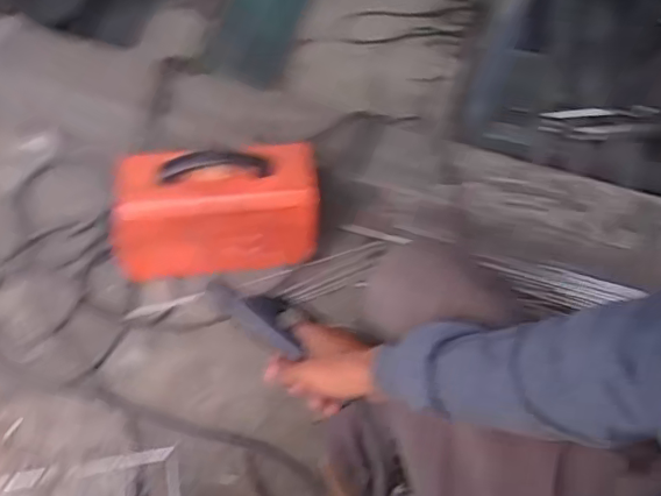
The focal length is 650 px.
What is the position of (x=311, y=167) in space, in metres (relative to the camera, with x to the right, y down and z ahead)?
(-0.032, -0.135, 1.079)

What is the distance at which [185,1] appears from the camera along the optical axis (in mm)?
2057

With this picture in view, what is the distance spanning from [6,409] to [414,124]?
2.983ft

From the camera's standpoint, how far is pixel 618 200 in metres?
1.162

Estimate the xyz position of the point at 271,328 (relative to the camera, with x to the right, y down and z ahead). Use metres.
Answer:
(-0.061, 0.084, 0.671)

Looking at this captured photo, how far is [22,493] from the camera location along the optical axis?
62.1 centimetres

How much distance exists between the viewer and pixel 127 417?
3.433ft

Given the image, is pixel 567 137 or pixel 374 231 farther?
pixel 567 137

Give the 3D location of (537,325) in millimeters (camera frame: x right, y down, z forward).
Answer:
(169, 63, 531)

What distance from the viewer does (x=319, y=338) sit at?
0.635 metres

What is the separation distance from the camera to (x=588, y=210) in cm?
114.1

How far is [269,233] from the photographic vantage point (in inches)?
43.62

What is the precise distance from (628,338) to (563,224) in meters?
0.716

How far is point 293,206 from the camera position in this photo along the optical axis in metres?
1.059

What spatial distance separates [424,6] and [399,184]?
103.2 centimetres

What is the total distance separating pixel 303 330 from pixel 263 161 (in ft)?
1.520

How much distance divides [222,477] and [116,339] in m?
0.298

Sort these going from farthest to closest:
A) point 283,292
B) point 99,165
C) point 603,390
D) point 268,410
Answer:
point 99,165
point 283,292
point 268,410
point 603,390

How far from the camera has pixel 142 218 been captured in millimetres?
1028

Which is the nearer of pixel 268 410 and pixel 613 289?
pixel 268 410

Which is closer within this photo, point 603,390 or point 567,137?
point 603,390

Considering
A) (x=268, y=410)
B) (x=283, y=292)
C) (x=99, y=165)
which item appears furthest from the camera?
(x=99, y=165)

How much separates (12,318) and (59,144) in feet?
1.223
